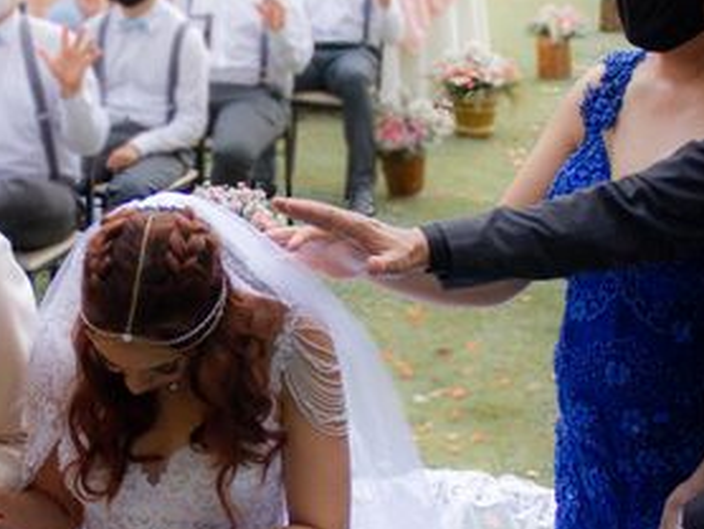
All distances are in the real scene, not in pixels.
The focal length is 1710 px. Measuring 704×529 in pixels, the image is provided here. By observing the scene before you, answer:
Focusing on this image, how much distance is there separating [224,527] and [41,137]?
4124 millimetres

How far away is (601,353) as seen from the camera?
286cm

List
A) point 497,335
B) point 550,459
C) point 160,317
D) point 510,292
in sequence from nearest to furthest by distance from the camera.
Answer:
point 160,317, point 510,292, point 550,459, point 497,335

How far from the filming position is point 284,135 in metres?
9.22

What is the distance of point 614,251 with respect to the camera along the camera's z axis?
268cm

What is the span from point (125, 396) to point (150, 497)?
0.17 meters

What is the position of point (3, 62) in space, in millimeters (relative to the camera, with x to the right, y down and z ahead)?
(-1376, -804, 6696)

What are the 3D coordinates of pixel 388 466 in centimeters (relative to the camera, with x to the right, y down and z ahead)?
(6, 35, 299)

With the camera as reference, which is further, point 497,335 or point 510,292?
point 497,335

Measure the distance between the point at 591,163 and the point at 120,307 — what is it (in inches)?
35.7

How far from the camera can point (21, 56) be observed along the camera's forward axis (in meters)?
6.70

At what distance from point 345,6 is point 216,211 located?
7542 mm

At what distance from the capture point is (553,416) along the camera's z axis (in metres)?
6.23

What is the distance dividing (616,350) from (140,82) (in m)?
5.25

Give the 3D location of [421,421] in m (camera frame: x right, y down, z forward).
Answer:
(0.25, 0.56, 6.13)

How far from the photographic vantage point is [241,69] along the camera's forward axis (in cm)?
895

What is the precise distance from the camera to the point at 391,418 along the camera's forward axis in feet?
9.84

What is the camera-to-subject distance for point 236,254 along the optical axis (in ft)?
8.73

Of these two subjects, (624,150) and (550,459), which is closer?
(624,150)

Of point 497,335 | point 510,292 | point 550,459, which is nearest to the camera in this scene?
point 510,292

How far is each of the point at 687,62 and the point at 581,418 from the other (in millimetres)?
613

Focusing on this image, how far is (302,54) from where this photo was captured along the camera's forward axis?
9.03 metres
